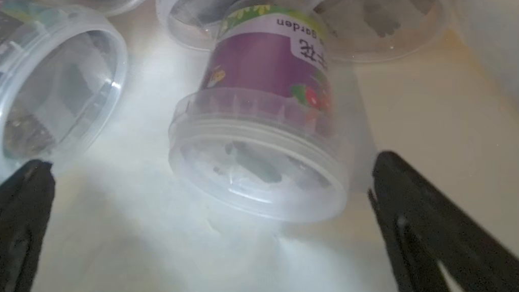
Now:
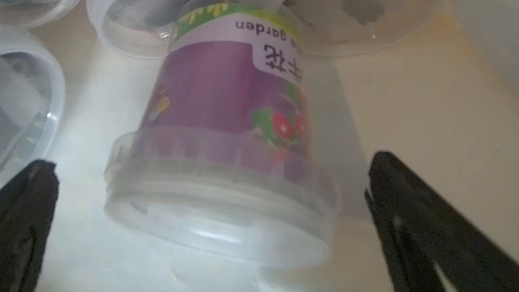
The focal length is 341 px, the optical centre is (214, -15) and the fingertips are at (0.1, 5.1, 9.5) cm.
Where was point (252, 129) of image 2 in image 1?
[290, 97]
